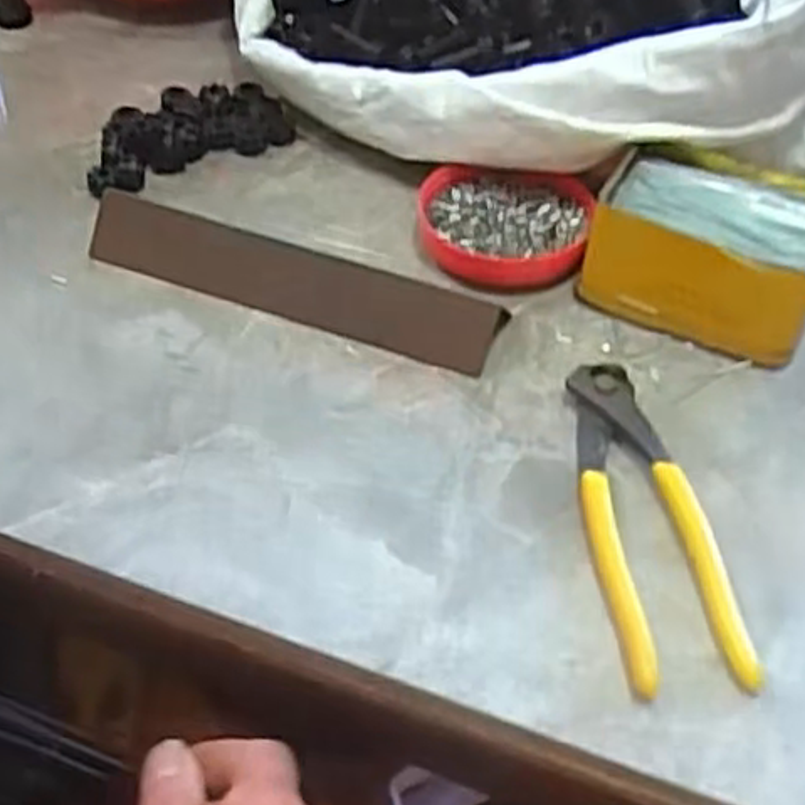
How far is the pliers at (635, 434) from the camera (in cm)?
45.8
